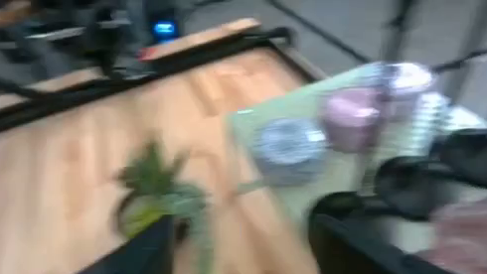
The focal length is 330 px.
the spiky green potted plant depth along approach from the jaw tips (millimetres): 261
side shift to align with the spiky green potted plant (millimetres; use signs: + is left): +83
